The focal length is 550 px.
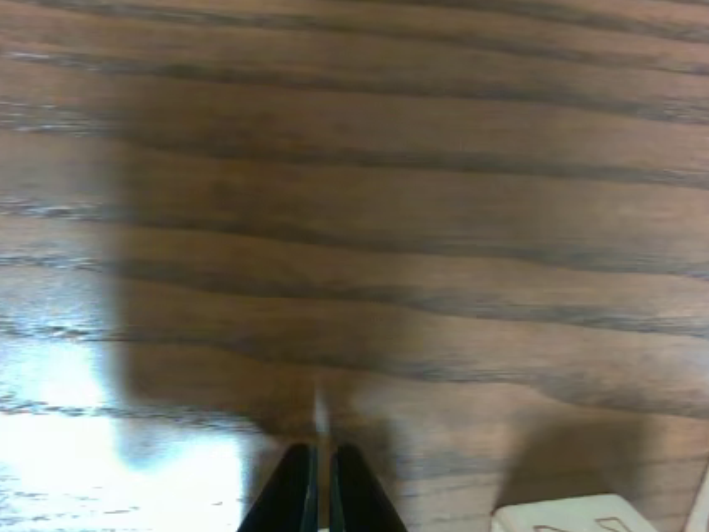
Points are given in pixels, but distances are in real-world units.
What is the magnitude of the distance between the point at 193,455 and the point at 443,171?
7.0 cm

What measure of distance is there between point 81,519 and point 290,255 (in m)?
0.065

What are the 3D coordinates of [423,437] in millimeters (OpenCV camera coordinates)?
(14, 35, 110)

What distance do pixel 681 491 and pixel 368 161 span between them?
0.342 feet

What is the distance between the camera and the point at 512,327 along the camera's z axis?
0.354ft

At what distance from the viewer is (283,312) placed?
0.098 m

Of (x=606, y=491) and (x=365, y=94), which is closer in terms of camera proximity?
(x=365, y=94)

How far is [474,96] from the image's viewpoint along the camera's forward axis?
96mm

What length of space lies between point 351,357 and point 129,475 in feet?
0.156

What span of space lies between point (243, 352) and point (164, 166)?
0.035 meters

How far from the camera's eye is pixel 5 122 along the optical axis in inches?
3.22

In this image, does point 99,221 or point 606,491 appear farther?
point 606,491

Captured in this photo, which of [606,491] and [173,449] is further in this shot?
[606,491]

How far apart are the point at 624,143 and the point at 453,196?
3.4 cm

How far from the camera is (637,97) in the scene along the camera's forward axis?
4.05 inches

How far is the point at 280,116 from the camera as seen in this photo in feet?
0.297

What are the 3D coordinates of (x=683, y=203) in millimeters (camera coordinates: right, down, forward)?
(64, -12, 110)

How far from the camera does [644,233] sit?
0.109 meters

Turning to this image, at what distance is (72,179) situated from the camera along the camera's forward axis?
0.281 feet

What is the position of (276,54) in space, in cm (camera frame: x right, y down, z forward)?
(-1.3, -3.4, 8.8)

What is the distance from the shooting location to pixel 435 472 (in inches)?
4.41
